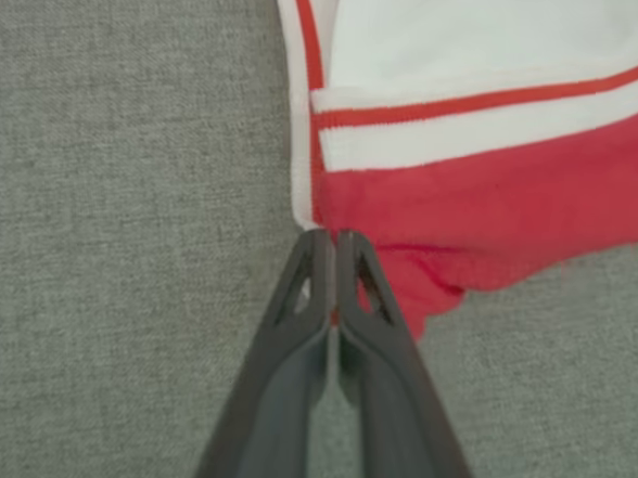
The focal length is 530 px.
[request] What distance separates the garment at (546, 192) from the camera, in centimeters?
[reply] Somewhere near 13.5 centimeters.
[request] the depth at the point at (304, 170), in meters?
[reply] 0.129 meters, roughly.
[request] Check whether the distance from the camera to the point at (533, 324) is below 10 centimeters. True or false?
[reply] False
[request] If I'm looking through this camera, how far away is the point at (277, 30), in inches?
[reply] Close to 5.4 inches.
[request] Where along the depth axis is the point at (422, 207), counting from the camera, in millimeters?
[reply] Roughly 128 millimeters from the viewpoint.
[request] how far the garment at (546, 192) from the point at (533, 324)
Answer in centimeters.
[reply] 3.4 centimeters
